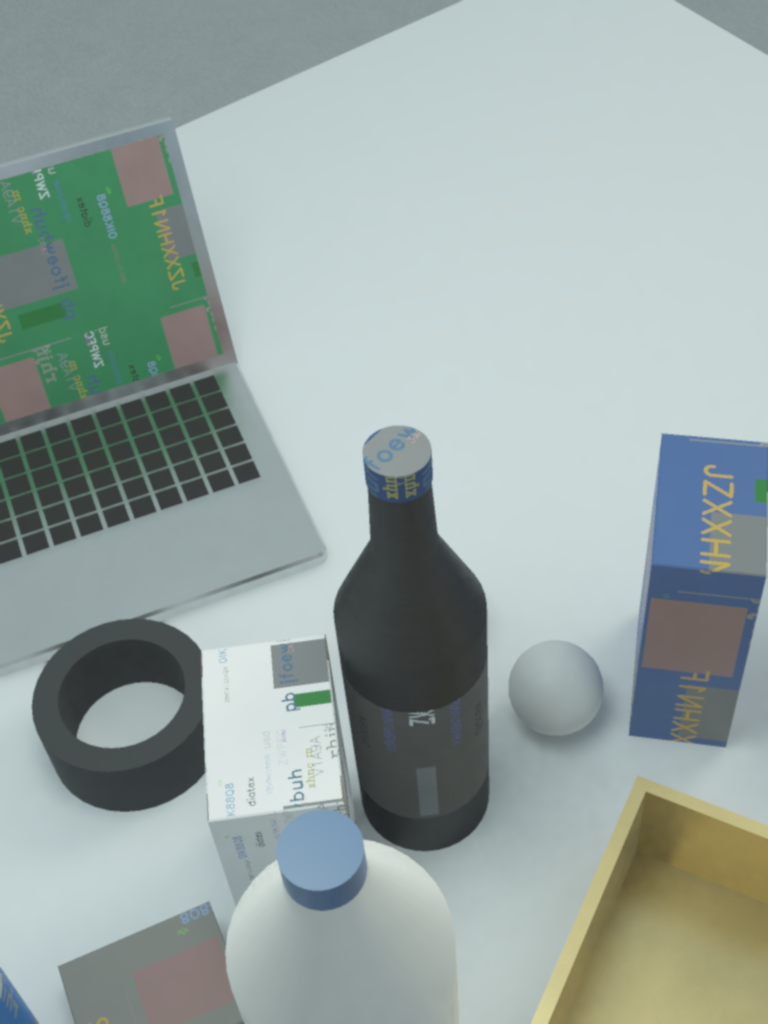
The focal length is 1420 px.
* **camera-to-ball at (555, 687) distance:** 0.82 m
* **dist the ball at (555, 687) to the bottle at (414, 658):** 0.18 m
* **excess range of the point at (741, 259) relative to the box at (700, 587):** 0.39 m
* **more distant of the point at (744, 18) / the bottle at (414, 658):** the point at (744, 18)
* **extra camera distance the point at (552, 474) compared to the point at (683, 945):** 0.23 m
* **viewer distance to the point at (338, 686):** 0.89 m
